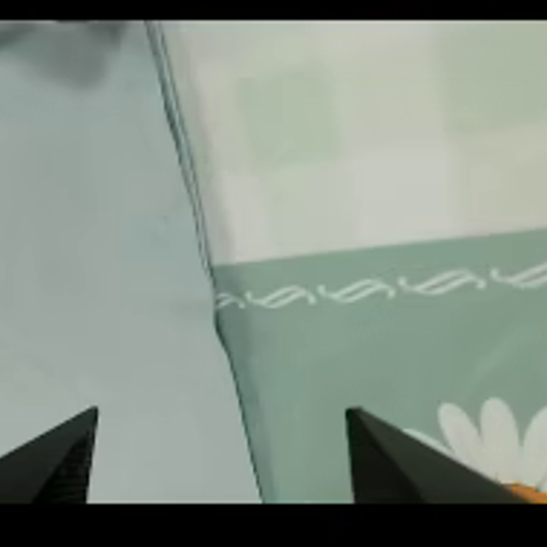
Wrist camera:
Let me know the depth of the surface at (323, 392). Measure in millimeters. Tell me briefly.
I'd say 329 mm.
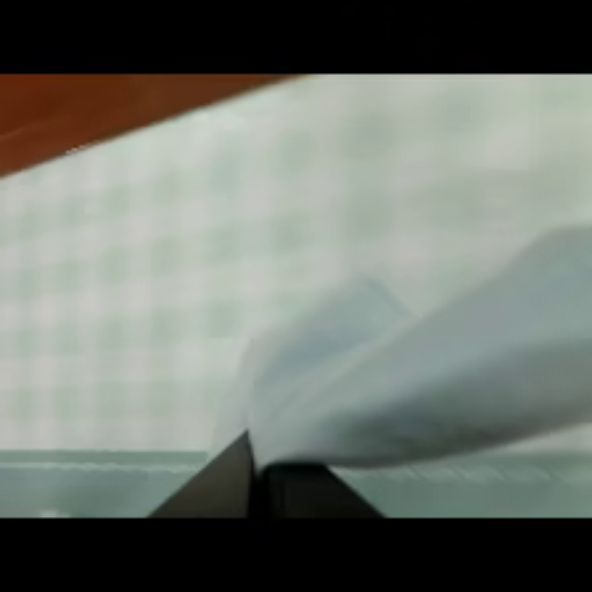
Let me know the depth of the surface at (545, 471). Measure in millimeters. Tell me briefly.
I'd say 467 mm.
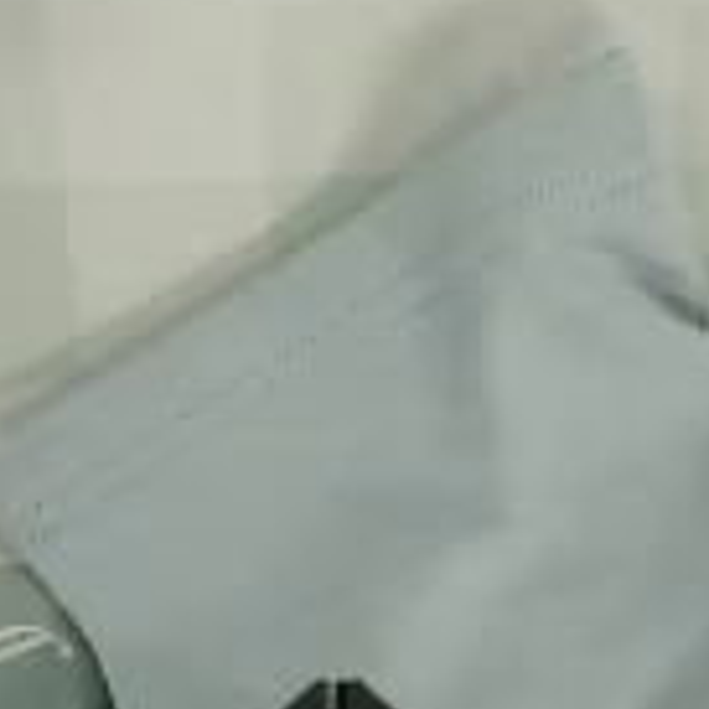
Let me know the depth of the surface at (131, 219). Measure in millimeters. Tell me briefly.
I'd say 251 mm.
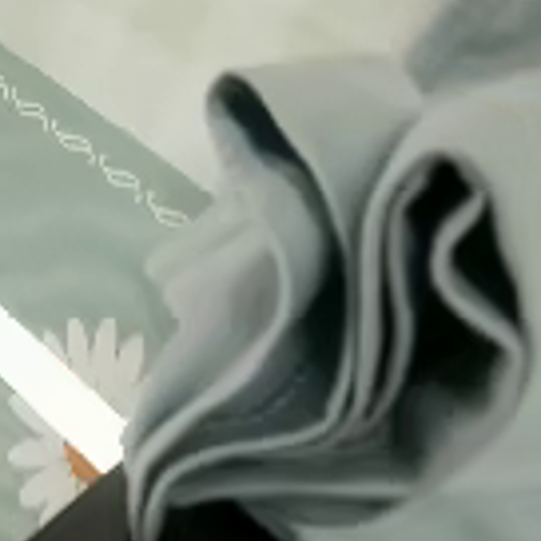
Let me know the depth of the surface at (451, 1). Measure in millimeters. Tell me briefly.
I'd say 327 mm.
